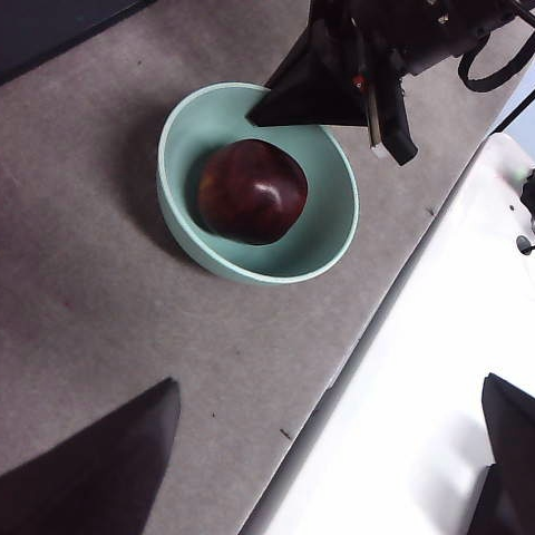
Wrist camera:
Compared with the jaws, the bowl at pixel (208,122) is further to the left in the image.
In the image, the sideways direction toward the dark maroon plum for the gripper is left.
